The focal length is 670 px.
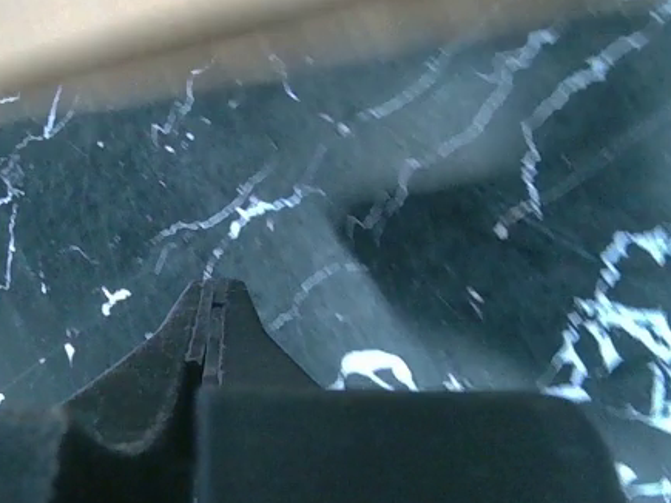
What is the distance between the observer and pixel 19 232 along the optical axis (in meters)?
0.243

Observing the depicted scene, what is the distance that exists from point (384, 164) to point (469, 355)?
0.054m

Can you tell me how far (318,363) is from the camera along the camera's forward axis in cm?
19.9

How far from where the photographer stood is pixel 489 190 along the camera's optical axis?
0.167 metres

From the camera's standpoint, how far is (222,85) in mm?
191

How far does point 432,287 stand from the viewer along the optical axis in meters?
0.179

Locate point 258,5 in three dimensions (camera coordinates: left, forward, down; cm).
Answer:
(2.1, 17.9, -6.8)

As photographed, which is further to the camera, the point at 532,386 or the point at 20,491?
the point at 532,386

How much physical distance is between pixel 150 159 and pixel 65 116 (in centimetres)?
4.0

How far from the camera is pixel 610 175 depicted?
0.155 meters

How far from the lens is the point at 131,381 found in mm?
85

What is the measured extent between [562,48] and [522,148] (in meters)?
0.024

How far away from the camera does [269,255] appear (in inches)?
7.77

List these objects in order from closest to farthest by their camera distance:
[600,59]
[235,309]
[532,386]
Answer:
[235,309], [600,59], [532,386]

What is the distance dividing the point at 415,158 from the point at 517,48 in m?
0.035

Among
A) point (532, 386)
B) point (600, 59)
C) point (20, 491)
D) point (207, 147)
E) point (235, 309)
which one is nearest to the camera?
point (20, 491)

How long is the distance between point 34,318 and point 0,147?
2.66 inches

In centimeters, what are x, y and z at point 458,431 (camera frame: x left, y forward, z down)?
(-0.6, 3.4, 0.9)

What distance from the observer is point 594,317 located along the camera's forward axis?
0.164 metres

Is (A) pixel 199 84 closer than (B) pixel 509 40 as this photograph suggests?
No

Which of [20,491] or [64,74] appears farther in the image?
[64,74]

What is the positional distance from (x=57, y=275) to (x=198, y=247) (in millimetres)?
69

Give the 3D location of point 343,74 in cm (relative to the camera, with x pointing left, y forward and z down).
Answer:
(-0.2, 17.5, -4.6)
